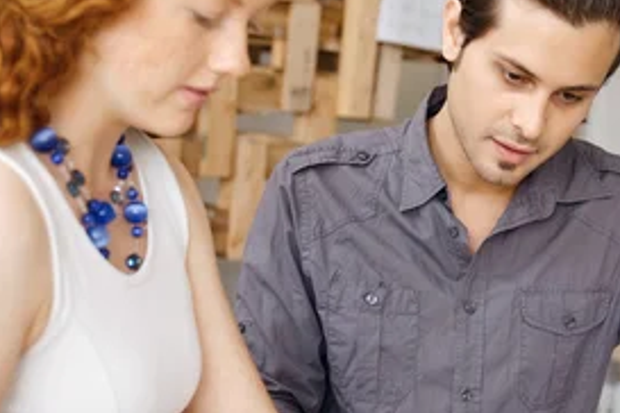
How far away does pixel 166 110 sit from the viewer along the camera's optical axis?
1.14 metres

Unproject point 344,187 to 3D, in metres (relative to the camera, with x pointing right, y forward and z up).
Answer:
(0.05, 1.91, 0.03)

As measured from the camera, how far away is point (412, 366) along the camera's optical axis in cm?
184

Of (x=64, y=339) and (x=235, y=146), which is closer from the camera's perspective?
(x=64, y=339)

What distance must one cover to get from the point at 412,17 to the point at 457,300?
2.47 meters

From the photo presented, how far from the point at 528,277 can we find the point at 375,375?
0.24 meters

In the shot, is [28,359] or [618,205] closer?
[28,359]

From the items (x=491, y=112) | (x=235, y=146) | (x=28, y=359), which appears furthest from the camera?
(x=235, y=146)

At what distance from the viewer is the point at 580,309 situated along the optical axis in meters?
1.87

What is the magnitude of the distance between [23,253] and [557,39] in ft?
2.82

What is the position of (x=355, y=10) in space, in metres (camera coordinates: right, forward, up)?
(0.13, 4.04, 0.57)

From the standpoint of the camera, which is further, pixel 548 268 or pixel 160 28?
pixel 548 268

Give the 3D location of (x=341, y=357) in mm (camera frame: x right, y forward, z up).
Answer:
(43, 1852, -203)

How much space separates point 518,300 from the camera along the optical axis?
1840 millimetres

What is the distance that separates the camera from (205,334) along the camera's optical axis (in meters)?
1.36

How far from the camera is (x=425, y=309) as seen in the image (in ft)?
6.04

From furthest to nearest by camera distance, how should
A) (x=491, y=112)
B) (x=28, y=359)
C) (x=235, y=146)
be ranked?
(x=235, y=146), (x=491, y=112), (x=28, y=359)

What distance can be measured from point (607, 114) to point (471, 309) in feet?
11.6

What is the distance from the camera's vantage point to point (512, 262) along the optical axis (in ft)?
6.09

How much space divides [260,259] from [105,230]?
0.73 meters

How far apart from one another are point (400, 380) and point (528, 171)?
1.07 feet

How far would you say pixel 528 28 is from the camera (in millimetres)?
1694

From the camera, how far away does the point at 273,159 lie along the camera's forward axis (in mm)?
3930
